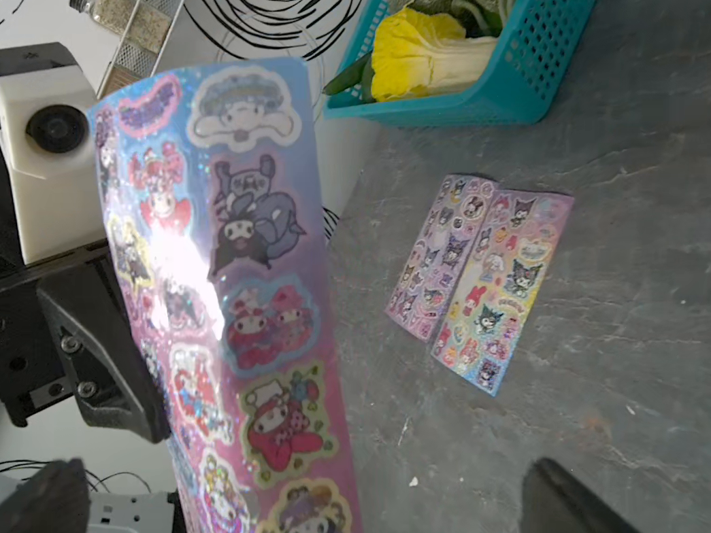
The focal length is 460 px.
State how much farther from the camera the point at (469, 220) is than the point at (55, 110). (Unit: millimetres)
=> 345mm
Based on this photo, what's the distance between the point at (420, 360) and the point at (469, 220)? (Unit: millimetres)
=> 145mm
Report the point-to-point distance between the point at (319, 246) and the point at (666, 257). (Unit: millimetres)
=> 309mm
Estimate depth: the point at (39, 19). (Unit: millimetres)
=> 551mm
